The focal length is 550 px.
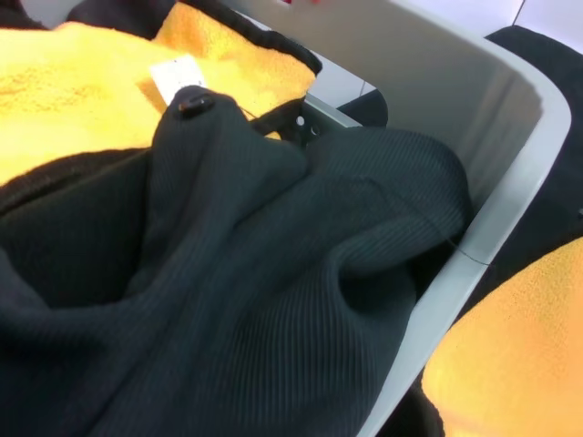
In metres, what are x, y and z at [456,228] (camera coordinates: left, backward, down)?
(-0.050, -0.164, 0.002)

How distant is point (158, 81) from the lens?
0.716 feet

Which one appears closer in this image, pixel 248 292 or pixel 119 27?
pixel 248 292

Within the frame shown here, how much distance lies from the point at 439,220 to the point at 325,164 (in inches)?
1.45

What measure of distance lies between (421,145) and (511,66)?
5.6cm

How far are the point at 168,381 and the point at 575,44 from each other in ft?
2.765

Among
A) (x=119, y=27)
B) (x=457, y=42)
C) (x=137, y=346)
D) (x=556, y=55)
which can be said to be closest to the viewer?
(x=137, y=346)

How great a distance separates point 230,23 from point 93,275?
0.176 meters

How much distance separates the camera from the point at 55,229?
14.0 cm

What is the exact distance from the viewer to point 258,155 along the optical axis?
0.454 ft

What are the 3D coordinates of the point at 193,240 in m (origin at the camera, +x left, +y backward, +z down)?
(0.019, -0.117, 0.004)

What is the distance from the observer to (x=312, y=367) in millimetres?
117

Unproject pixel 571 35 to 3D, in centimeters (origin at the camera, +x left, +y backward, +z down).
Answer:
(-39.6, -77.6, -25.9)

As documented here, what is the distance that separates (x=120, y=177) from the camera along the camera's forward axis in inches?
6.04

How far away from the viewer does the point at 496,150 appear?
214mm

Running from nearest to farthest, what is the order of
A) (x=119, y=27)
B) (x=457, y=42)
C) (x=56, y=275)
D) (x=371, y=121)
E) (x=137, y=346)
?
1. (x=137, y=346)
2. (x=56, y=275)
3. (x=457, y=42)
4. (x=119, y=27)
5. (x=371, y=121)

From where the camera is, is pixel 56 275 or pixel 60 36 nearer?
pixel 56 275

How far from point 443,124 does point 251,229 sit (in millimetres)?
136

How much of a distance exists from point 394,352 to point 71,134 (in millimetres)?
132

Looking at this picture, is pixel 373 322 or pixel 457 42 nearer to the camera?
pixel 373 322

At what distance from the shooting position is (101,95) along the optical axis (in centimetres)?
20.9

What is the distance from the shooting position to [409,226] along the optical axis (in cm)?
15.3

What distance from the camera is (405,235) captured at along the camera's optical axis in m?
0.151
